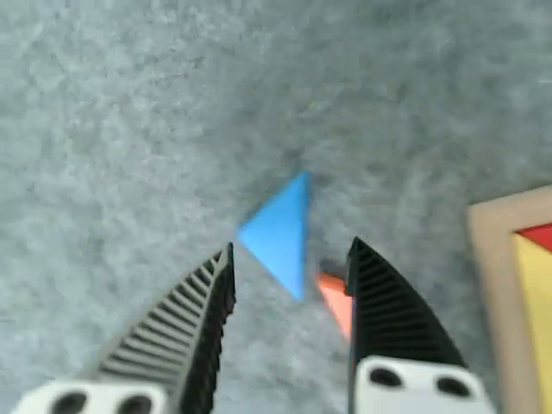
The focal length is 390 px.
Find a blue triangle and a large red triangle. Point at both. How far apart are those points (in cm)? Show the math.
Blue triangle: pixel (272, 235), depth ~ 14.0 cm
Large red triangle: pixel (539, 235), depth ~ 13.2 cm
Difference across the image ~ 9.0 cm
Depth difference = 14.0 - 13.2 = 0.8 cm
Total distance = sqrt(difference across the image**2 + depth difference**2) = sqrt(9.0**2 + 0.8**2) = 9.0 cm
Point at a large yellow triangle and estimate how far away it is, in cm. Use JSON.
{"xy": [533, 258], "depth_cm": 13.5}
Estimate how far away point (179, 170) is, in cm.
14.5
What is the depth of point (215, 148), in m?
0.142
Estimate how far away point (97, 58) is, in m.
0.138
